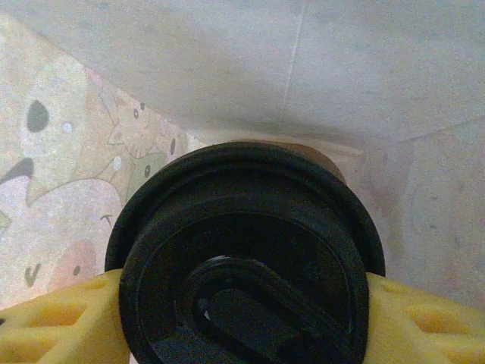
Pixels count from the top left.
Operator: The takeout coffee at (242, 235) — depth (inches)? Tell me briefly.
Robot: 3.0 inches from the camera.
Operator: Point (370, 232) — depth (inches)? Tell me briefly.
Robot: 3.6 inches from the camera.
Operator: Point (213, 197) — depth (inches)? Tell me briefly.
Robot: 2.9 inches from the camera.
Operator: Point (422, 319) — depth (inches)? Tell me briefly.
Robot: 2.8 inches from the camera.
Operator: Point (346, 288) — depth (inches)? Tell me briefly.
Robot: 3.0 inches from the camera.
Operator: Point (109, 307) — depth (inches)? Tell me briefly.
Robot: 2.9 inches from the camera.
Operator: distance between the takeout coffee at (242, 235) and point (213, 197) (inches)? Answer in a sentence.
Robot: That's roughly 0.5 inches.
